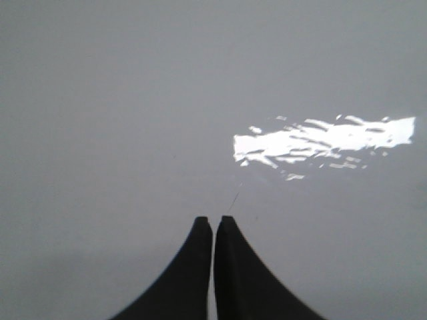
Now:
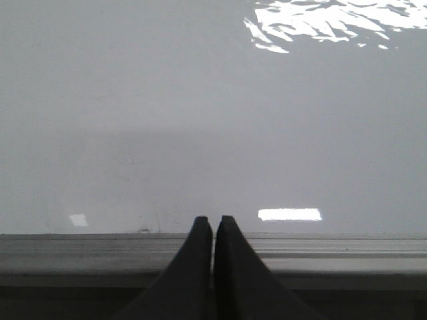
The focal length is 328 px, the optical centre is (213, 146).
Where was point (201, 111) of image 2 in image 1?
hidden
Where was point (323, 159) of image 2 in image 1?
out of view
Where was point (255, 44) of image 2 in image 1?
hidden
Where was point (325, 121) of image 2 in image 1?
hidden
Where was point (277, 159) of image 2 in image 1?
out of view
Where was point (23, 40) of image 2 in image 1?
[41, 247]
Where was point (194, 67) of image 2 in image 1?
hidden
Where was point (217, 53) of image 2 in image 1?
hidden
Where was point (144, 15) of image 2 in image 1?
[140, 223]
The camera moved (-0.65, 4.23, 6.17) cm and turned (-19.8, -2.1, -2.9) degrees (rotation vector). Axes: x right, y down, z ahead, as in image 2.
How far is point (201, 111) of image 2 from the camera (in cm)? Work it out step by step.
Match in image 1: hidden, so can't triangulate
Estimated depth ≈ 18.0 cm
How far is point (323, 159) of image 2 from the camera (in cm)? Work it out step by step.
Match in image 1: out of view, so can't triangulate
Estimated depth ≈ 17.1 cm
